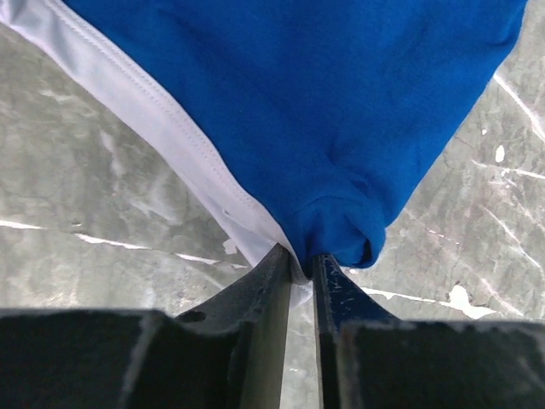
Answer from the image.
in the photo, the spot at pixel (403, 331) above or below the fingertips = below
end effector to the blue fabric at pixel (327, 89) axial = 49 mm
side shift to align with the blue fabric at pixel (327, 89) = right by 10 mm
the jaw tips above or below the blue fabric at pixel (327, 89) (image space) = below
